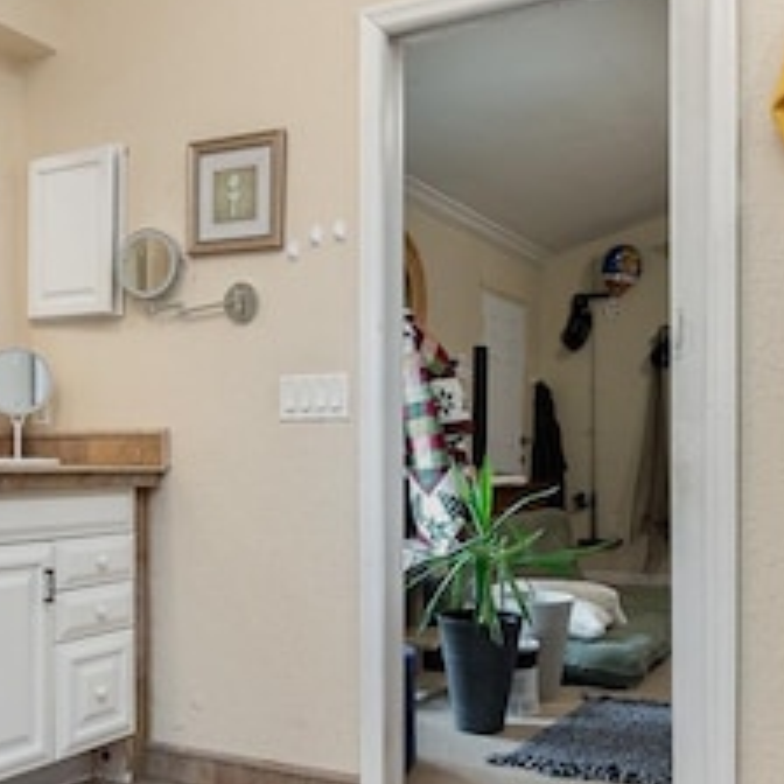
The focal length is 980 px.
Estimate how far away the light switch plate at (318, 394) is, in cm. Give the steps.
Opposite edges: (277, 396), (350, 396)
Physical size ≈ 18.9 cm
Apparent size = 350 - 277 = 73 px
Distance = focal length · physical size / apparent size = 980 · 18.9 / 73 = 253.7 cm
